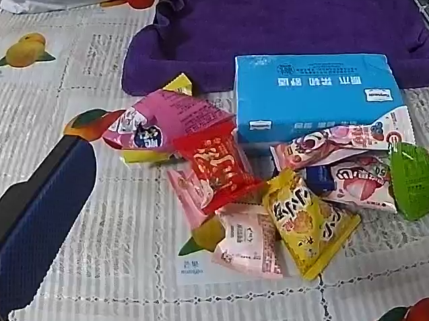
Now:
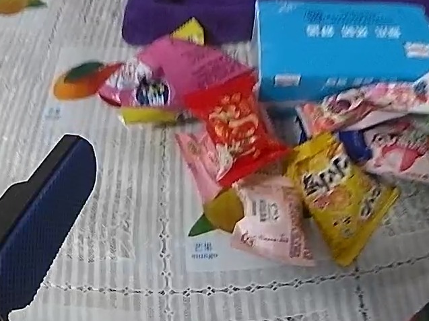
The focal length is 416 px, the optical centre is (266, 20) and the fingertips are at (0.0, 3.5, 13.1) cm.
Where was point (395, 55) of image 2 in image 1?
[357, 100]
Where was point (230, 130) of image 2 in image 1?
[211, 167]
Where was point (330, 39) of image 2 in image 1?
[299, 88]
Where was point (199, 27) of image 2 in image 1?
[187, 80]
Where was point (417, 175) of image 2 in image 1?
[377, 204]
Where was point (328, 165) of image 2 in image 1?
[291, 196]
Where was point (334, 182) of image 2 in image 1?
[297, 209]
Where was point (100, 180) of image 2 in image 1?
[104, 207]
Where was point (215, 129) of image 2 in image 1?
[199, 167]
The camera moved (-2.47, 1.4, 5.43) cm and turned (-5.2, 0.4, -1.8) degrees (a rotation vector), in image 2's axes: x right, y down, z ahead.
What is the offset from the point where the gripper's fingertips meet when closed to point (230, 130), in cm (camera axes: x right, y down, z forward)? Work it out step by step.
In image 1: (211, 167)
Lens distortion: too large to triangulate
Estimated depth ~ 25.8 cm
Right of the camera ~ -2.3 cm
Down from the camera ~ 7.0 cm
Offset = (right, down, depth) - fingertips = (-2.3, 7.0, 25.8) - (0.0, 3.5, 13.1) = (-2.3, 3.5, 12.7) cm
If I closed now, would that point be between the fingertips? no
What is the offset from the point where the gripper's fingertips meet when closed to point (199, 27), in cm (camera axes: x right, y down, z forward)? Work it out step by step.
In image 1: (187, 80)
Lens distortion: small
Without the rotation = (187, 80) rotated by (5.2, -0.4, 1.8) degrees = (183, 39)
Disparity in x = 183 - 199 = -16 px
Pixels from centre = 183 - 266 = -83 px
Depth = (focal length * move right - pixels from centre * move ahead) / disparity = (416 * (-2.47) - (-83) * 5.43) / (-16) = (-1027.52 - (-450.69)) / (-16) = -576.83 / (-16) = 36.1 cm
Right of the camera ~ -6.0 cm
Down from the camera ~ 0.6 cm
Offset = (right, down, depth) - fingertips = (-6.0, 0.6, 36.1) - (0.0, 3.5, 13.1) = (-6.0, -2.9, 23.0) cm
If I closed now, would that point be between the fingertips? no
